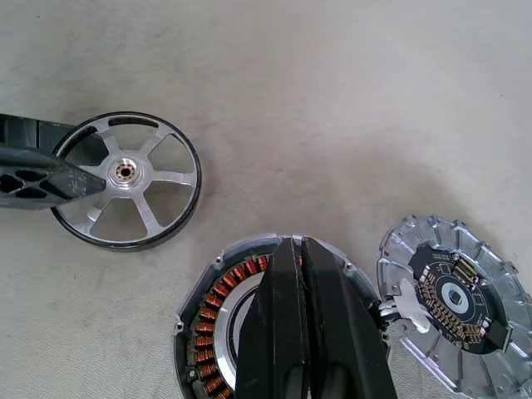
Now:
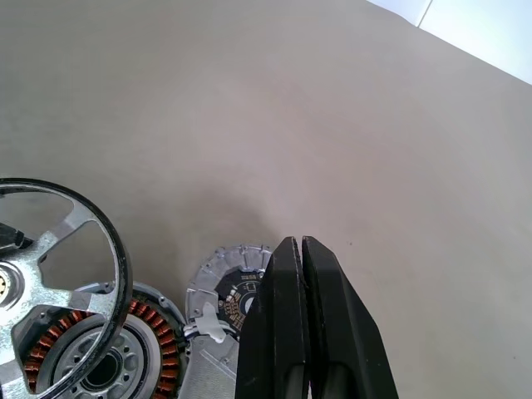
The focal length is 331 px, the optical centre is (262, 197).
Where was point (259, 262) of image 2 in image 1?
[453, 240]
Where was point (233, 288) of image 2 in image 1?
[426, 268]
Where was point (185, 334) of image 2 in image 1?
[382, 314]
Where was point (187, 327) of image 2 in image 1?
[385, 305]
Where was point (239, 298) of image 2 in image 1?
[434, 281]
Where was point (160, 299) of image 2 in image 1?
[346, 265]
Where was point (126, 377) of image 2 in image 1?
hidden
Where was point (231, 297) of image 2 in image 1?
[424, 277]
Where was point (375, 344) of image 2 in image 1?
on the gripper
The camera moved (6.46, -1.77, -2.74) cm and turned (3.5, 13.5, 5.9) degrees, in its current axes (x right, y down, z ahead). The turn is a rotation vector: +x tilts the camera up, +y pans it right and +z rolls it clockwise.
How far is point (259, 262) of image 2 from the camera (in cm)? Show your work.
Match in image 1: (453, 240)
Lens distortion: small
Without the rotation = (453, 240) rotated by (-3.5, -13.5, -5.9) degrees = (365, 241)
Disparity in x = 365 - 259 = 106 px
Pixels from centre = 365 - 262 = 103 px
Depth = (focal length · move right - pixels from centre · move ahead) / disparity = (331 · 6.46 - 103 · (-2.74)) / 106 = (2138.26 - (-282.22)) / 106 = 2420.48 / 106 = 22.8 cm
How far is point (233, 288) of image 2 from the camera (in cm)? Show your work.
Match in image 1: (426, 268)
Lens distortion: small
Without the rotation = (426, 268) rotated by (-3.5, -13.5, -5.9) degrees = (346, 270)
Disparity in x = 346 - 233 = 113 px
Pixels from centre = 346 - 262 = 84 px
Depth = (focal length · move right - pixels from centre · move ahead) / disparity = (331 · 6.46 - 84 · (-2.74)) / 113 = (2138.26 - (-230.16)) / 113 = 2368.42 / 113 = 21.0 cm
